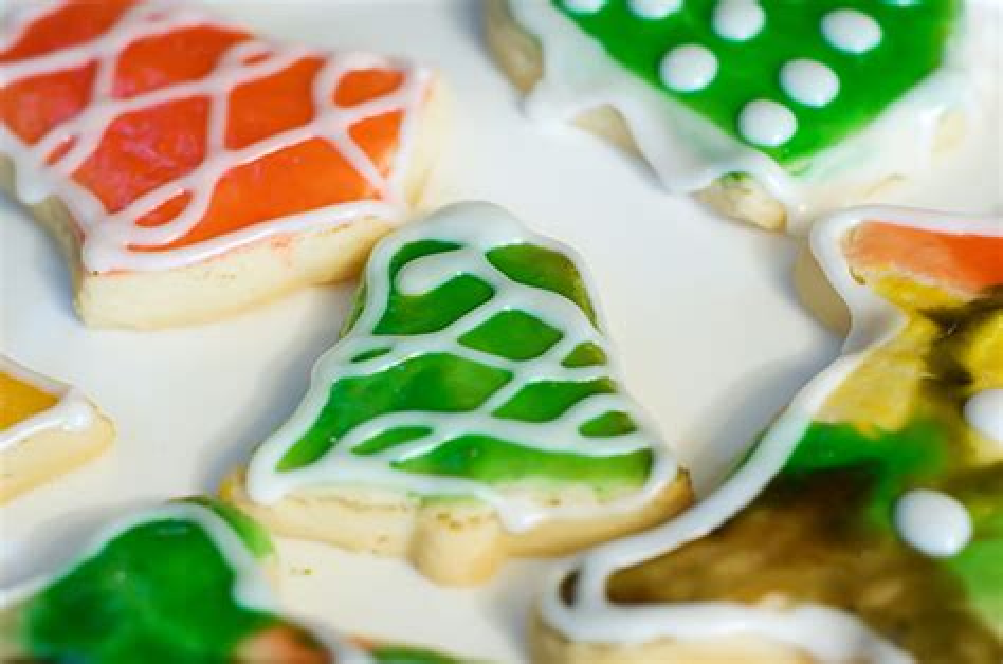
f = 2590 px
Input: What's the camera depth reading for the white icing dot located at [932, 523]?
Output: 36cm
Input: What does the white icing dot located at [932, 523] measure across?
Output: 1cm
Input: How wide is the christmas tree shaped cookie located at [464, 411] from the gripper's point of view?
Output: 6cm
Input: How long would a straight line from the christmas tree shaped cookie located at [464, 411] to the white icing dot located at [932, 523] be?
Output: 7cm
